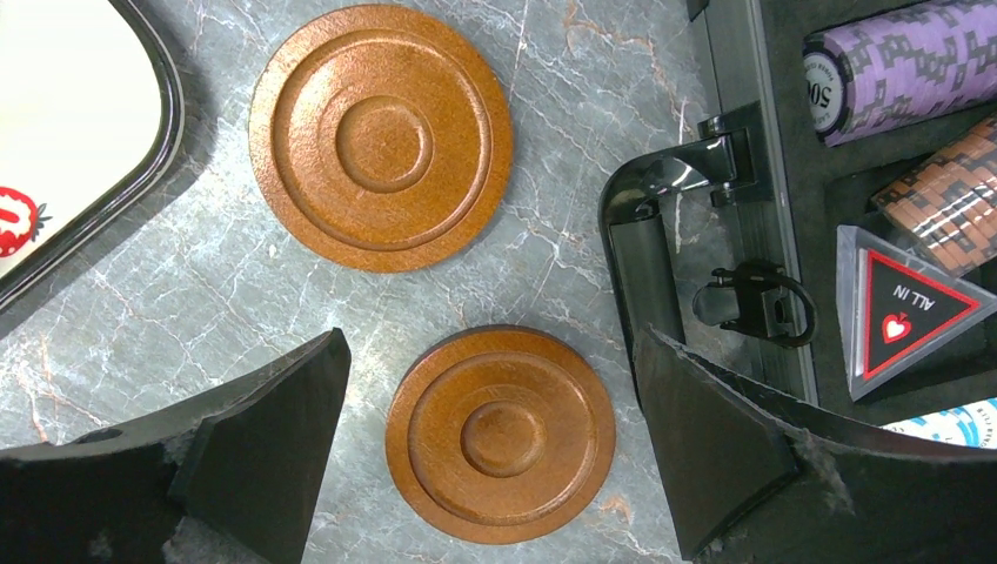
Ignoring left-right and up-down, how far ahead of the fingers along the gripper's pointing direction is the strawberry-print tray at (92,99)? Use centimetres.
About 11.0 cm along the axis.

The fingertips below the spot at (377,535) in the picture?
No.

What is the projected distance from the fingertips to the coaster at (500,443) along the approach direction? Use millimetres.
14 mm ahead.

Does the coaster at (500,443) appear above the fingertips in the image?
No.

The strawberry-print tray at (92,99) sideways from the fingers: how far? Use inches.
6.5 in to the left, more or less.

